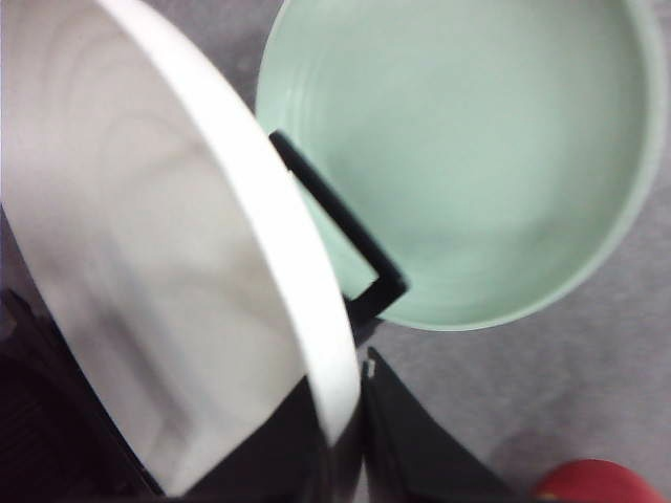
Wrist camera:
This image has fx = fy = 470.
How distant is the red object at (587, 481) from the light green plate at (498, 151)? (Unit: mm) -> approx 174 millimetres
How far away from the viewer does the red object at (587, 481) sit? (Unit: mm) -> It's roughly 244 millimetres from the lens.
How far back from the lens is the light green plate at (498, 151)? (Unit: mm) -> Close to 237 millimetres.
